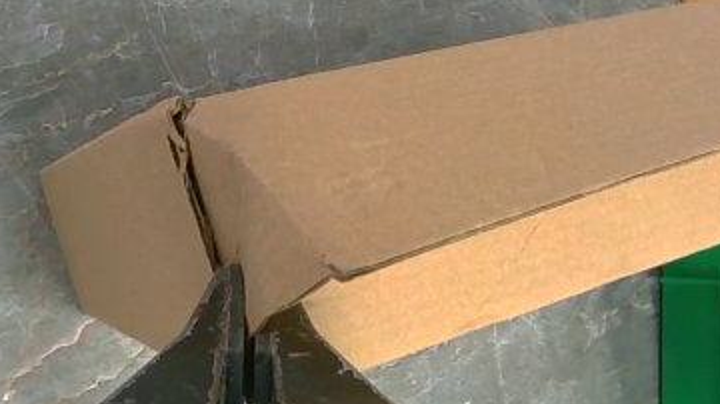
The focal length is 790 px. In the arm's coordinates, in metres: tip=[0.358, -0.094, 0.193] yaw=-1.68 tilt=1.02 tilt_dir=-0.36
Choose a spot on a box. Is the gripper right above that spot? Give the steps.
Box: pixel (425, 197)
Going straight down, the gripper lands at: (141, 284)
Error right in the image ≈ 0.027 m
Error up in the image ≈ 0.017 m
Image right, in the arm's axes = (cos(yaw), sin(yaw)) = (cos(-1.68), sin(-1.68)) = (-0.109, -0.994)
Image up, in the arm's axes = (-sin(yaw), cos(yaw)) = (0.994, -0.109)
Move = error right × image right + error up × image up = 0.027 × (-0.109, -0.994) + 0.017 × (0.994, -0.109) = (0.014, -0.029) m
Goal = tip + move = (0.358, -0.094) + (0.014, -0.029) = (0.372, -0.123) m
Distance to move = √(0.014² + (-0.029)²) = 0.032 m
Lined up (within 0.02 m)? 0.032 ≥ 0.02, so no
